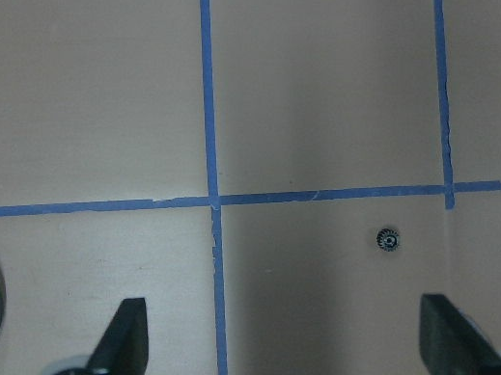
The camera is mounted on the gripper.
(1) The toothed gear at pixel (388,239), relative to the gripper: left side or right side?
Solution: right
(2) How far ahead along the tool axis is the toothed gear at pixel (388,239) from the TCP?
Solution: 29.4 centimeters
